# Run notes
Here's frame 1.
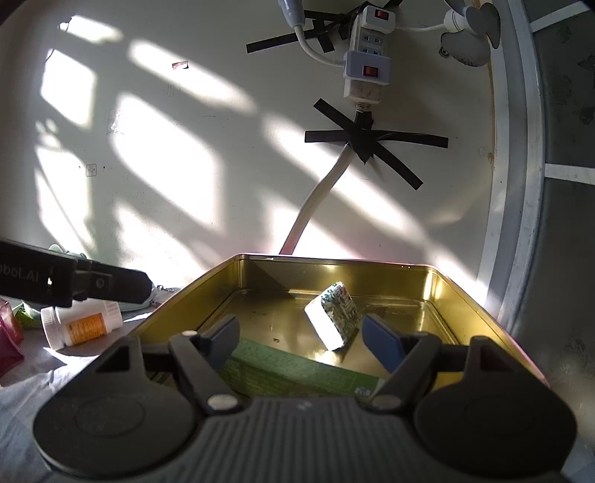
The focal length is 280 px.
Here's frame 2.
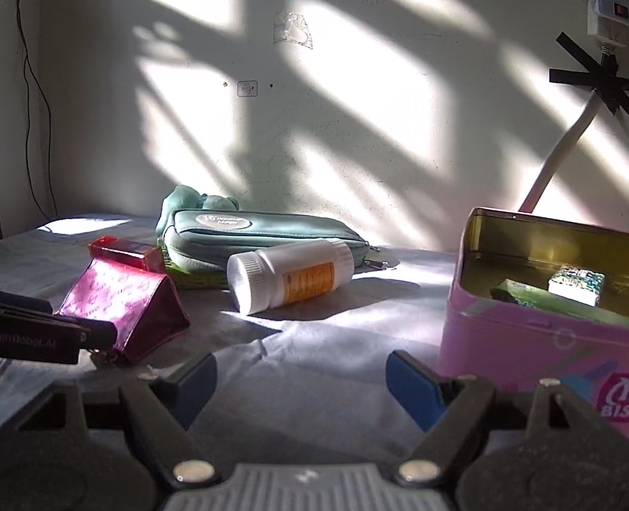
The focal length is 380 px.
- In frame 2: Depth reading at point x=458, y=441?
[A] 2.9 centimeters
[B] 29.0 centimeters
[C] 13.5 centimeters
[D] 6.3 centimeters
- [D]
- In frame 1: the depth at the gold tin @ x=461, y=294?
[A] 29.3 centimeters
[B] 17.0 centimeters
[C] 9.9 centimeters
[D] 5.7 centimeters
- [A]
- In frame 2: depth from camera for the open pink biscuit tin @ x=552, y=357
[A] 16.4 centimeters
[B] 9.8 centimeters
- [A]
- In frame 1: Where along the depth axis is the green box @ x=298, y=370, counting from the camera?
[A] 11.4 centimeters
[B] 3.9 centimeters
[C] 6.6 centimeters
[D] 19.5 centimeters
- [D]
